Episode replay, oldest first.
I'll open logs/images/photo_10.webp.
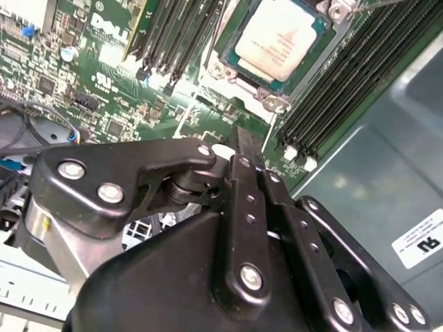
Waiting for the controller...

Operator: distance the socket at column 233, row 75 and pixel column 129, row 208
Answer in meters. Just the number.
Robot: 0.150
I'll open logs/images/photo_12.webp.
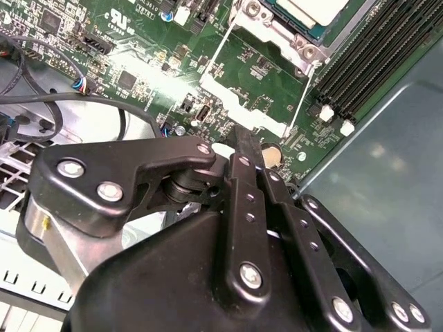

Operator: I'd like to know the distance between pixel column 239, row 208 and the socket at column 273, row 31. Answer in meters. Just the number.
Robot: 0.135
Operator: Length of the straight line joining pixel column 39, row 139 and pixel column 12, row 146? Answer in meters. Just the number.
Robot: 0.018
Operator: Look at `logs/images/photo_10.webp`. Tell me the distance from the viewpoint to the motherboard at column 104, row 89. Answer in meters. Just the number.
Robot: 0.209
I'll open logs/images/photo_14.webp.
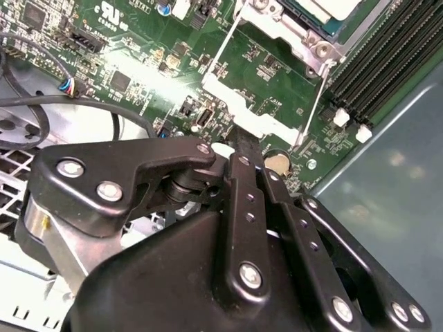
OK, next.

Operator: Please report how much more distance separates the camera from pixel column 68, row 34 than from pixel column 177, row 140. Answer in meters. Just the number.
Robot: 0.054
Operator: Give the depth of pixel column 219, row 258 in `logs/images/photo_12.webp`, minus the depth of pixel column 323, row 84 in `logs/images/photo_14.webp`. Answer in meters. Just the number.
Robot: -0.107
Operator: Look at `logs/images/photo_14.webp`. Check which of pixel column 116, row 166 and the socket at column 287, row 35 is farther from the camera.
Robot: socket at column 287, row 35
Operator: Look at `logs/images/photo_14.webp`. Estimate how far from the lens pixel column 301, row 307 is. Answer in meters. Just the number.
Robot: 0.070
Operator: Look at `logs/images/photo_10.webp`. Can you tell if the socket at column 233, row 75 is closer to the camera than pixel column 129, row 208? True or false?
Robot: false
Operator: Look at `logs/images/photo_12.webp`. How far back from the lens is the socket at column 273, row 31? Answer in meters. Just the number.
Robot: 0.174
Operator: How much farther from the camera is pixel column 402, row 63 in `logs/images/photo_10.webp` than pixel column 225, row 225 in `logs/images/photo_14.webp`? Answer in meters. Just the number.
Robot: 0.112
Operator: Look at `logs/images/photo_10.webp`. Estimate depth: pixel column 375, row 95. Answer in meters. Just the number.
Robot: 0.203
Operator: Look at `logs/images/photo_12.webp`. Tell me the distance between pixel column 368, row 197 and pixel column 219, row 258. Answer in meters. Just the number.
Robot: 0.137
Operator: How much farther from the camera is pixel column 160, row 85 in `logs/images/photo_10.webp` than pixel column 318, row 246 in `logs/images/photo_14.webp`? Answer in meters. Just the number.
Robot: 0.103
